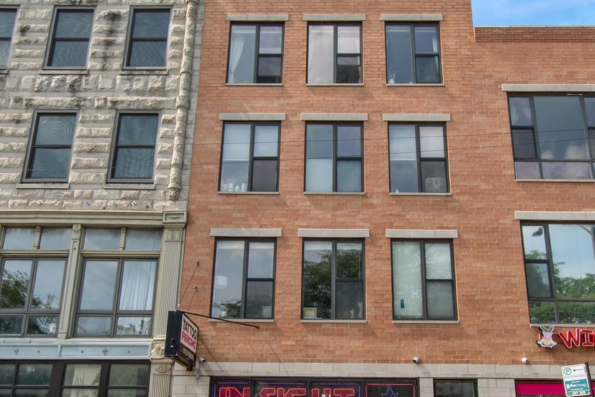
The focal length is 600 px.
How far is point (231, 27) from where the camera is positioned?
1930 centimetres

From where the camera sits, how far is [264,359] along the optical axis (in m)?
14.9

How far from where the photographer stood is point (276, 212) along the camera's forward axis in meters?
16.7

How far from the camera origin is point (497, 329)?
14.9 m

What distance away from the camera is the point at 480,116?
17.5m

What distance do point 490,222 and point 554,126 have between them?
12.0 ft

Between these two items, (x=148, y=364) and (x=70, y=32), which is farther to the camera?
(x=70, y=32)

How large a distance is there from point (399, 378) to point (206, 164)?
794 centimetres

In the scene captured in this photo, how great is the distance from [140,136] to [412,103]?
314 inches

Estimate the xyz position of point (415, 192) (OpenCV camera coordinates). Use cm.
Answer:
(330, -15, 1675)

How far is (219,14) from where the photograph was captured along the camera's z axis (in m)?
19.4

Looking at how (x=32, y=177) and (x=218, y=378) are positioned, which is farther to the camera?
(x=32, y=177)

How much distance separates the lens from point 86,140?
17728 millimetres

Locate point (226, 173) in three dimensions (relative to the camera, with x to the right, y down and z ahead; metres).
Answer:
(-2.00, -0.66, 17.35)

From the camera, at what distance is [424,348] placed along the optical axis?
581 inches

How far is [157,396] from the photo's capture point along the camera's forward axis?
47.7ft

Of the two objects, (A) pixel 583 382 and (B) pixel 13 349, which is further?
(B) pixel 13 349

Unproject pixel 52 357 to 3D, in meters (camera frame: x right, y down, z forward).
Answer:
(-6.18, 4.04, 15.11)

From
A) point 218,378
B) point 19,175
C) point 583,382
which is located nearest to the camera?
point 583,382

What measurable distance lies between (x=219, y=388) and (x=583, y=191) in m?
11.2

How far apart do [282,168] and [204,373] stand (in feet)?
19.8

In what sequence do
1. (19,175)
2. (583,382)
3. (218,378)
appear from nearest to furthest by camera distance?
(583,382), (218,378), (19,175)

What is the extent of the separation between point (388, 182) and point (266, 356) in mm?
5889
